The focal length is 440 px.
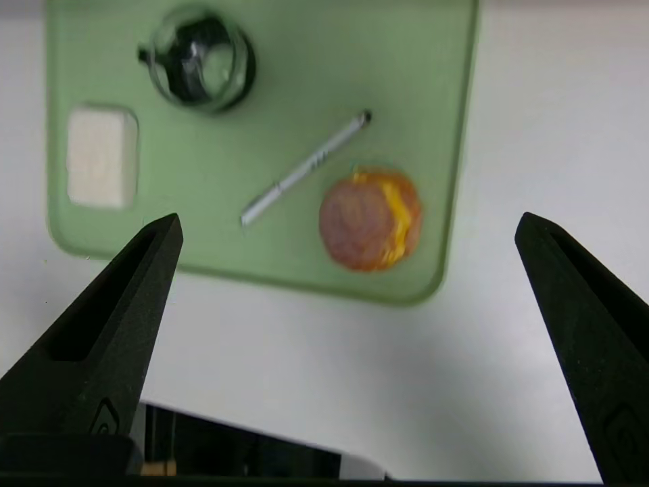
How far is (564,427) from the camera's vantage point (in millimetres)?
337

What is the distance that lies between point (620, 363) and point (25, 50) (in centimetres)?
53.7

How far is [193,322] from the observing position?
1.345 ft

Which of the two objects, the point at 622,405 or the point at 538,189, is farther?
the point at 538,189

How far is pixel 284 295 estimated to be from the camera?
38.3cm

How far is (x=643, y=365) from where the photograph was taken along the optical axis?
72 millimetres

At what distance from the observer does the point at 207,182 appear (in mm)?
389

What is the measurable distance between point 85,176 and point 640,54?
1.454ft

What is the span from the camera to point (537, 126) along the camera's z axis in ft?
1.054

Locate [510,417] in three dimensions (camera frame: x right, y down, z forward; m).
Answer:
(0.146, 0.137, 0.347)

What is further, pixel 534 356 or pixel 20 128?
pixel 20 128

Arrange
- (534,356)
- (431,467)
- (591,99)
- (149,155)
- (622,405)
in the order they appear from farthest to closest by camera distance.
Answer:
(149,155) → (431,467) → (534,356) → (591,99) → (622,405)

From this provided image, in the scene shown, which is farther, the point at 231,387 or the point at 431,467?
the point at 231,387

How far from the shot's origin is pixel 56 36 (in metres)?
0.411

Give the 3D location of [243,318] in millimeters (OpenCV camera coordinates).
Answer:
(-74, 68, 396)

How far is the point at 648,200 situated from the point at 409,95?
18.3cm

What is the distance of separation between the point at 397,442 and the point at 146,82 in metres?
0.388

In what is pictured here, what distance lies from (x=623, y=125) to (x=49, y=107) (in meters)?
0.495

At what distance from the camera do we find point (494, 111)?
32.7cm

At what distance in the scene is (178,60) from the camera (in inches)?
13.46

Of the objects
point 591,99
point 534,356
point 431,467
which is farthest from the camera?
point 431,467

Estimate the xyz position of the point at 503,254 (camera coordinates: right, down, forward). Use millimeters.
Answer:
(135, 9, 336)

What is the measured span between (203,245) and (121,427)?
32.6cm
